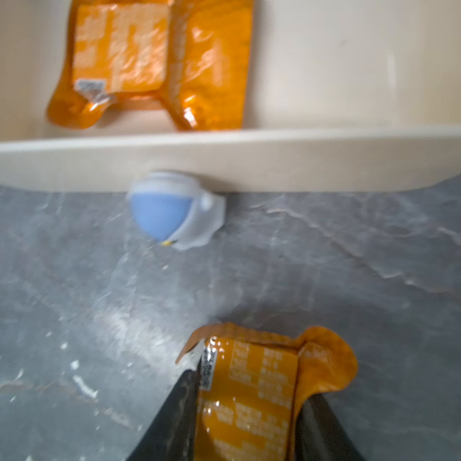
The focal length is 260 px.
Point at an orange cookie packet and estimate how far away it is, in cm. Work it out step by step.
Position in the image: (153, 53)
Opposite edges: (64, 63), (248, 65)
Apparent span = √((248 - 64)² + (65 - 63)²) = 184 px
True span ≈ 7.5 cm
Depth = focal length × true span / apparent span = 260 × 7.5 / 184 = 10.6 cm
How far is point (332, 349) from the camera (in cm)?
8.2
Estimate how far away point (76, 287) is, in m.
0.119
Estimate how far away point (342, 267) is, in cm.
10.0
